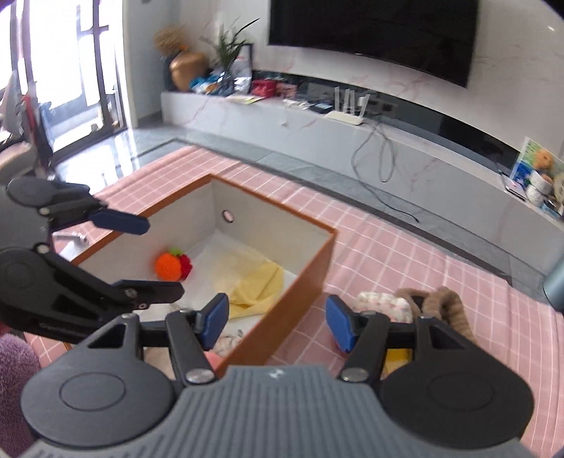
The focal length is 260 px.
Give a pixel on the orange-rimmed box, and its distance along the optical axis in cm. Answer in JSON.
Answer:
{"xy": [317, 261], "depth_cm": 28.1}

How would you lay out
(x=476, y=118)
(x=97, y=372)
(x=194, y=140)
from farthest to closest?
(x=194, y=140) → (x=476, y=118) → (x=97, y=372)

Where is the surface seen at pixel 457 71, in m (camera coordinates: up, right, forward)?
(0.830, 0.890, 0.885)

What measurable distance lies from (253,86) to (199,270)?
68.06 inches

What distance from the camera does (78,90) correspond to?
1.674 m

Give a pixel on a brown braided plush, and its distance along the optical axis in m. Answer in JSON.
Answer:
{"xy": [446, 303], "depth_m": 0.308}

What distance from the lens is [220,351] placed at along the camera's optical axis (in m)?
0.273

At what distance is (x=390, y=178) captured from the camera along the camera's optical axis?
1321 mm

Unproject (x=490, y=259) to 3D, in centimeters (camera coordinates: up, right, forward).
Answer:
(-11.3, 108.7, 102.9)

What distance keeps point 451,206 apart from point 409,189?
10.06 inches

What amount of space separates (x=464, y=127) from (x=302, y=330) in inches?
58.39

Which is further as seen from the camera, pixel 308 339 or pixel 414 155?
pixel 414 155

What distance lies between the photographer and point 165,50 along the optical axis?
1.672 metres

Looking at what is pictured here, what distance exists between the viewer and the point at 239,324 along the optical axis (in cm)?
33.1

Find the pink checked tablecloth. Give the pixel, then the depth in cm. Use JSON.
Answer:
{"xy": [405, 246], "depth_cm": 46.3}

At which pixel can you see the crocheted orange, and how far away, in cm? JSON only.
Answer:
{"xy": [168, 266], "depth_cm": 35.1}

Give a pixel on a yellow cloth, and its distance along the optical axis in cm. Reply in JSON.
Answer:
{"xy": [259, 287], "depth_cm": 36.8}

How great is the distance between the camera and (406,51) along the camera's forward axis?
987 mm

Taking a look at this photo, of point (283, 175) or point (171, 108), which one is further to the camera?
point (171, 108)

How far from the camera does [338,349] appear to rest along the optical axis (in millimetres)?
311

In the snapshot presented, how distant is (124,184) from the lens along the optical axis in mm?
575

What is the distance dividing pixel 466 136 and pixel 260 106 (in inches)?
50.43
